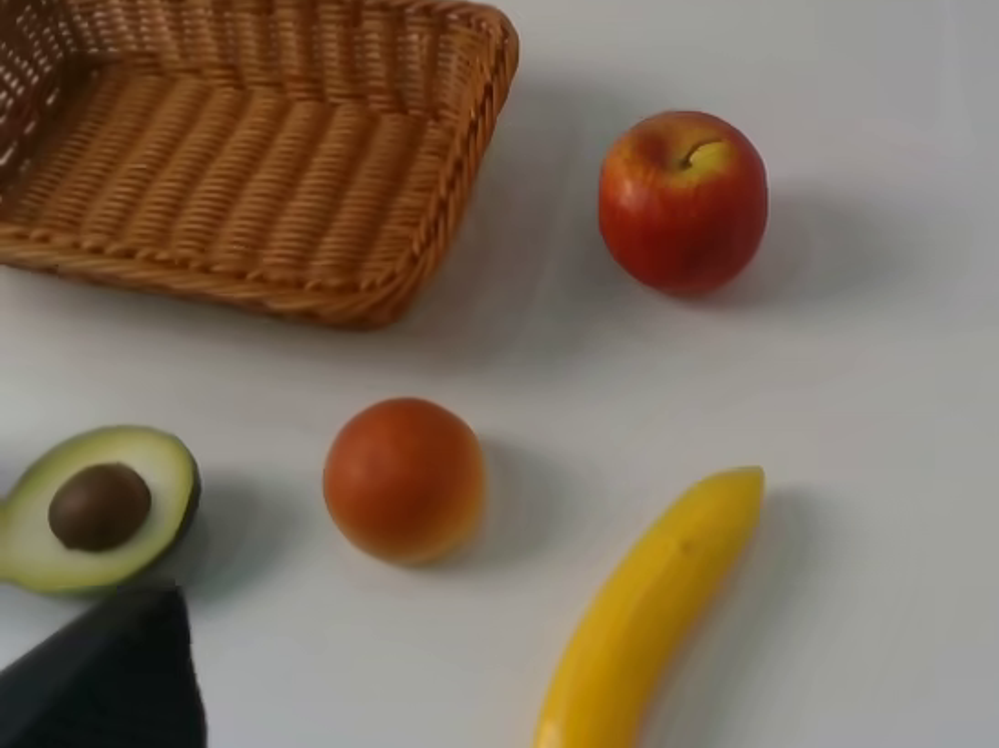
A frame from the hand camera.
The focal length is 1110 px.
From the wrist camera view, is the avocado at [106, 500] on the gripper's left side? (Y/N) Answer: Y
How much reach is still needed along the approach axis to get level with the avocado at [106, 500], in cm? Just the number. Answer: 28.8
